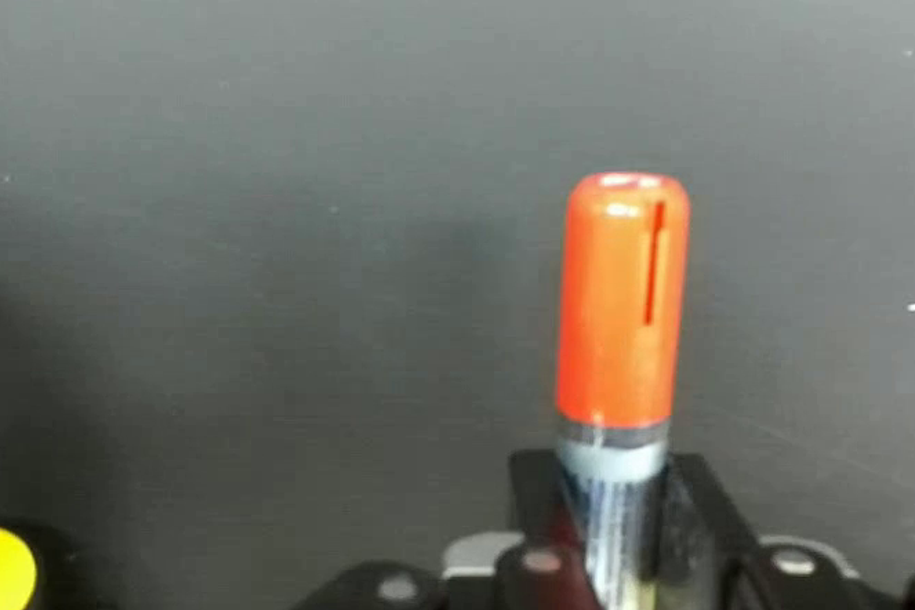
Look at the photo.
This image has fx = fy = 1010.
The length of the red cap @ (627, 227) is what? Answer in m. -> 0.038
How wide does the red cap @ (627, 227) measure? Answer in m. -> 0.018
